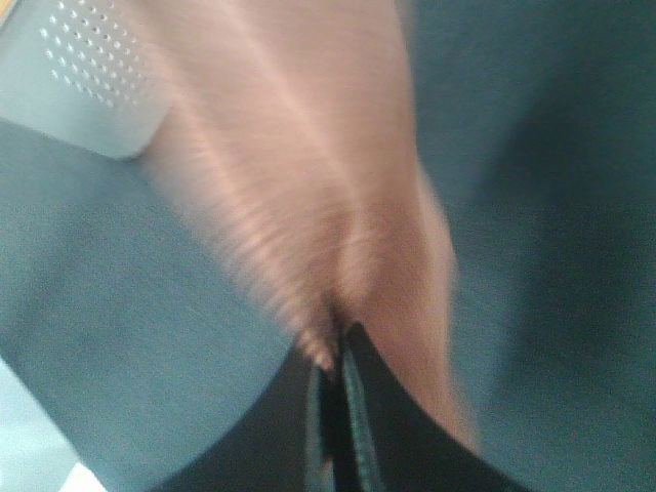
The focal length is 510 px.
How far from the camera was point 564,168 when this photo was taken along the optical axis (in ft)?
1.068

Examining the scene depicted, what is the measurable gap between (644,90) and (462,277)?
0.518 ft

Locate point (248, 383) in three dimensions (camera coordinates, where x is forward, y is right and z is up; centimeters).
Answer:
(38.2, -5.9, -11.5)

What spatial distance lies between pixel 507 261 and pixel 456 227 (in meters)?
0.040

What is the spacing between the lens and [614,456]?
28.8cm

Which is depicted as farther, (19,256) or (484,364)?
(19,256)

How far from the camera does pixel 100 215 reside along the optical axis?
0.470m

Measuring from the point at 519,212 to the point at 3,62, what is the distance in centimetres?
34.2

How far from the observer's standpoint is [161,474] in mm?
396

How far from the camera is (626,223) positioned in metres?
0.307

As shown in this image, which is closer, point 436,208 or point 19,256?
point 436,208

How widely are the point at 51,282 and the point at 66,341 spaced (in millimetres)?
59

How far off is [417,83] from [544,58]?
0.085 meters

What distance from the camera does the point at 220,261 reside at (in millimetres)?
411

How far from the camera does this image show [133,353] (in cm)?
42.7

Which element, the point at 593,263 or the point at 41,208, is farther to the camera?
the point at 41,208

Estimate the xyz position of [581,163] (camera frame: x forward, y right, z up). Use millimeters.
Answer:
(322, 158, 41)

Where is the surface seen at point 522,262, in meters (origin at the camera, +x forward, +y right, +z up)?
(0.325, 0.122, -0.022)

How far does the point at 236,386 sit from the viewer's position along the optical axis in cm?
38.5

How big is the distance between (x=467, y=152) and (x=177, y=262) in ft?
0.810

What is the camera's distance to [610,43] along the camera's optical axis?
32.9 centimetres
